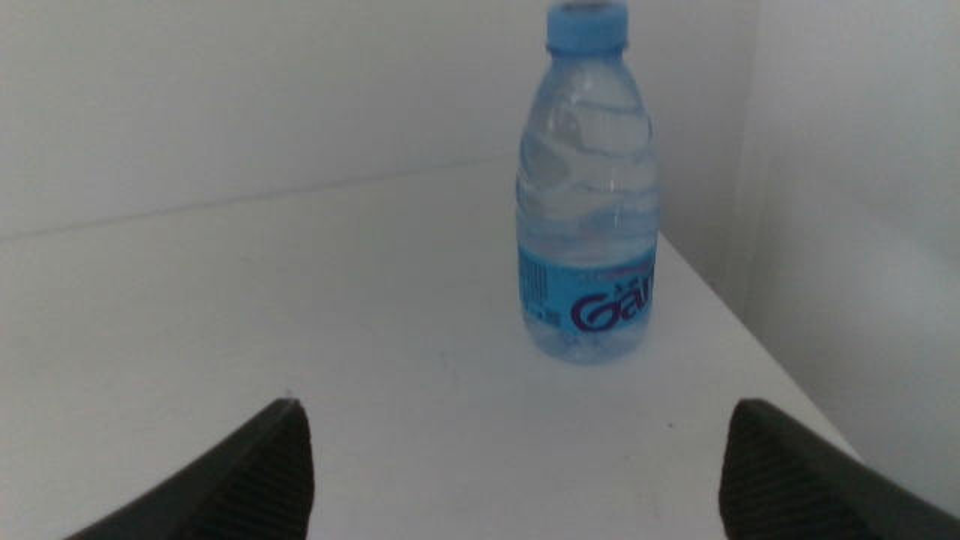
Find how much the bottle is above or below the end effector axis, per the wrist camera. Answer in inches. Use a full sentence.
To line the gripper up with the bottle in its own frame, it must move 0.3 inches up.

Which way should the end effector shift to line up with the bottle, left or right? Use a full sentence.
For alignment with the bottle, the direction of travel is right.

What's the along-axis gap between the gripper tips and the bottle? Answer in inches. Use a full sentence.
The gripper's remaining advance to be level with the bottle is 6.8 inches.

